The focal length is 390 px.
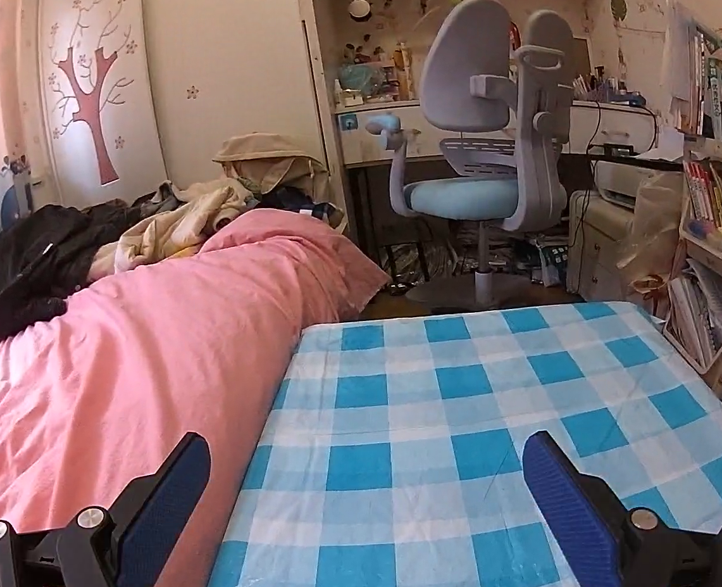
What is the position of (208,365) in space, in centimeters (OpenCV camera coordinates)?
(-17.2, 7.9, 41.0)

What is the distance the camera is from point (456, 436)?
0.336m

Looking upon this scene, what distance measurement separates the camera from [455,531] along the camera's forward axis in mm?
242

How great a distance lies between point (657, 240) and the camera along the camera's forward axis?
0.881 m

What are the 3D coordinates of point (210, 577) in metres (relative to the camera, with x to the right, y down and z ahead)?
(-0.113, 0.206, 0.216)

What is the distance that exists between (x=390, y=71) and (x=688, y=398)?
1.654 meters

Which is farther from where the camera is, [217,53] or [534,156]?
[217,53]

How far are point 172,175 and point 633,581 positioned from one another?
1.554 metres

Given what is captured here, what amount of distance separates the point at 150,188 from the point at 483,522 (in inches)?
59.87

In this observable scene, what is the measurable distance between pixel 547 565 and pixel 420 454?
0.504 ft

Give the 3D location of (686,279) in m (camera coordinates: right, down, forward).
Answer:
(0.905, -0.063, 0.806)

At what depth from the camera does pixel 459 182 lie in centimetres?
81.7

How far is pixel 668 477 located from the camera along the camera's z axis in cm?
22.7

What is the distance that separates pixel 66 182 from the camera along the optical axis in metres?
1.328

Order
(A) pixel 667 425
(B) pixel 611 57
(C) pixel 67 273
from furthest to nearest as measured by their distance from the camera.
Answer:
(B) pixel 611 57, (C) pixel 67 273, (A) pixel 667 425

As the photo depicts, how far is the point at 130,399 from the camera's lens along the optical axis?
355 millimetres

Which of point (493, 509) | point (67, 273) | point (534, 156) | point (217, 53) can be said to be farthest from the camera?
point (217, 53)

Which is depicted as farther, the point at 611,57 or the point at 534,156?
the point at 611,57

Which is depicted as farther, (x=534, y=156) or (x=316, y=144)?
(x=316, y=144)

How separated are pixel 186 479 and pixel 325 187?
1203mm

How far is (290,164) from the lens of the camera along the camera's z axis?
44.89 inches

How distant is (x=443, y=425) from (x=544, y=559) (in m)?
0.167

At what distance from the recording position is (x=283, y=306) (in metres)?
0.570
